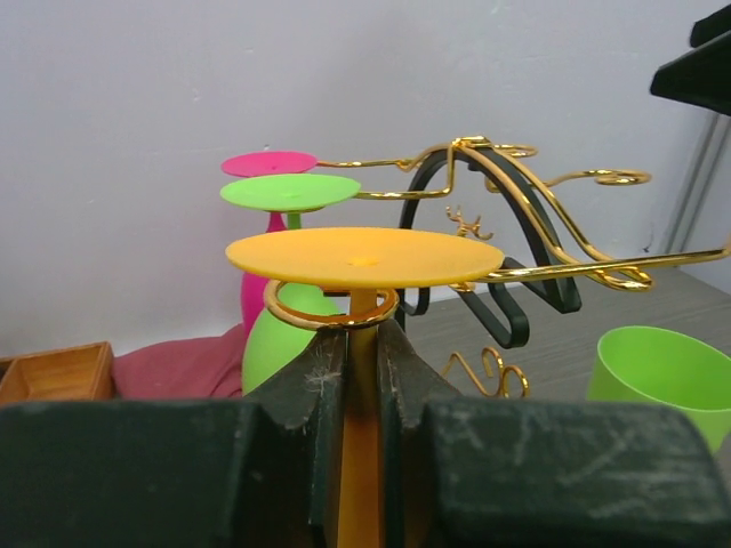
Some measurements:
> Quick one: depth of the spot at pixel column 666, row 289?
69.5 centimetres.
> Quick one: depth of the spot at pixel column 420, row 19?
50.7 centimetres.
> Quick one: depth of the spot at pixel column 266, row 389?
8.6 centimetres.
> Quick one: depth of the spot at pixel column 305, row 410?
7.3 centimetres.
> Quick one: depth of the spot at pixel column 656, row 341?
31.3 centimetres.
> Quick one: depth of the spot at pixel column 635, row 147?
68.8 centimetres.
